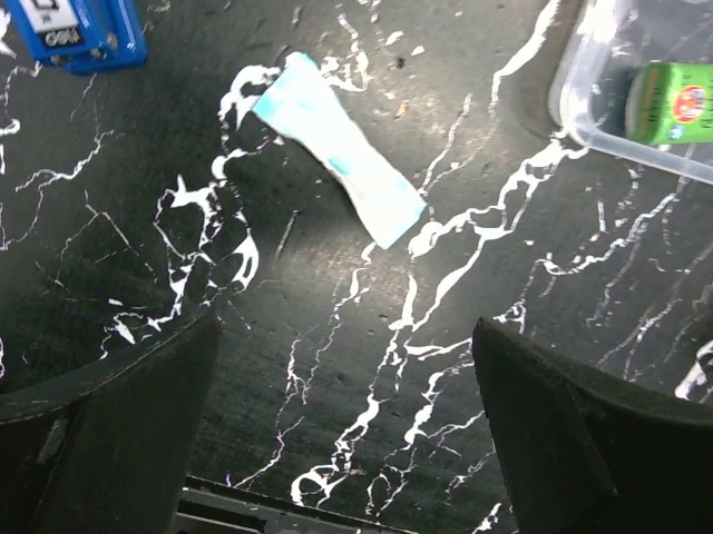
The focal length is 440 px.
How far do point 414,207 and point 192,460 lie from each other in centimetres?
18.7

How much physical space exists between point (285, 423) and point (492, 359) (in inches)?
6.02

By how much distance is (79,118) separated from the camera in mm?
175

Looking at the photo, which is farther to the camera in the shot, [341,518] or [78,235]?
[341,518]

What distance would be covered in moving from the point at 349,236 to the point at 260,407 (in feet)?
0.356

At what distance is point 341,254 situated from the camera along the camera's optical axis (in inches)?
8.45

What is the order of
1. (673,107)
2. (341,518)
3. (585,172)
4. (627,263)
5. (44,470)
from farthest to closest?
(341,518), (627,263), (585,172), (673,107), (44,470)

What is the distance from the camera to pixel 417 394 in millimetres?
254

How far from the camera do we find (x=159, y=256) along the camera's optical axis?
0.660ft

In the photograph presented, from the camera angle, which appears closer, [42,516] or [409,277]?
[42,516]

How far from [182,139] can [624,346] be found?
0.273 meters

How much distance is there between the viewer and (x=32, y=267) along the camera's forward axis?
0.194 metres

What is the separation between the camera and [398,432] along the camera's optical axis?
262 millimetres

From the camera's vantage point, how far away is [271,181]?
0.197 m

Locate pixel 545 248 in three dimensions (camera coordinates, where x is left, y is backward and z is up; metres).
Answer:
(-0.104, -0.231, 0.011)

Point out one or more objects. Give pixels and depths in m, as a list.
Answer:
- blue box (78, 31): 0.136 m
- pale blue sachet (340, 165): 0.194 m

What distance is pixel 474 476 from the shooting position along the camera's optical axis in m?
0.287

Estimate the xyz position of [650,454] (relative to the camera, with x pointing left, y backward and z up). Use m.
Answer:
(-0.044, -0.063, -0.027)
